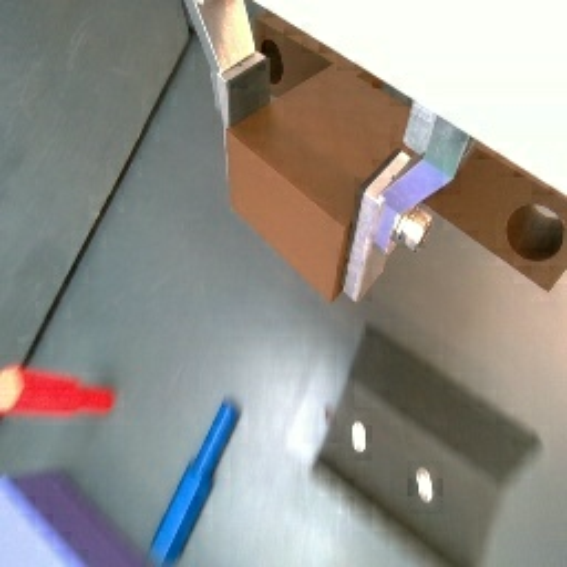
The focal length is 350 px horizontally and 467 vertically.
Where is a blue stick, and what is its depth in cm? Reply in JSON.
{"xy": [196, 477], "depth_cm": 26.5}
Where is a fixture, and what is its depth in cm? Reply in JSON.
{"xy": [435, 455], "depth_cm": 25.1}
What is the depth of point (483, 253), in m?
0.282
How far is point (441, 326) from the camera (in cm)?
27.6
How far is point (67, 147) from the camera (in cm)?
32.9
